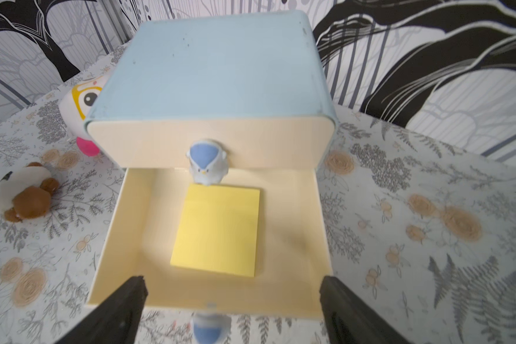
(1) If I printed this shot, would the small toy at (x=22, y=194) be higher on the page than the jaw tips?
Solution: Yes
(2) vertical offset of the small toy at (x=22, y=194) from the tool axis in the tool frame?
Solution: 5.6 cm down
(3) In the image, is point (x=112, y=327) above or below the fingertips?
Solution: Below
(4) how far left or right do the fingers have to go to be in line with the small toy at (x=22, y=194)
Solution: 29.6 cm to the left
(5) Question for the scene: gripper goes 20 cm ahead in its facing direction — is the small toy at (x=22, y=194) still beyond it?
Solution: No
